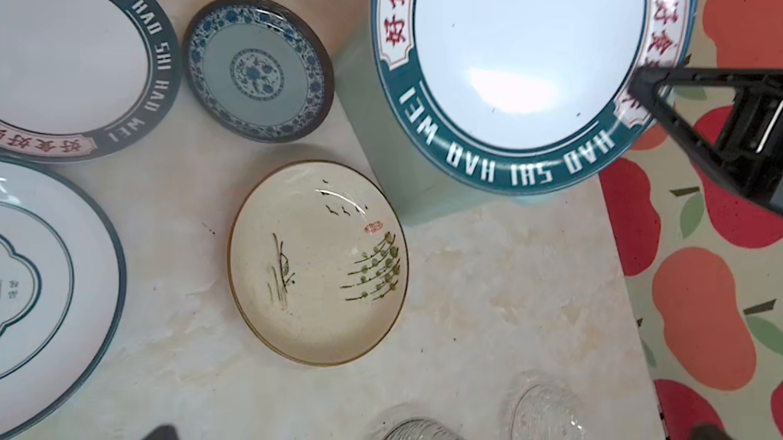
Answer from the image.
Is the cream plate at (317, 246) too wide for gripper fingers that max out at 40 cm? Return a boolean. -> false
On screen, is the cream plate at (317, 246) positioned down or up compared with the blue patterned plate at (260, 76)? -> down
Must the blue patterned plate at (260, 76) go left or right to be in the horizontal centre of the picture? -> right
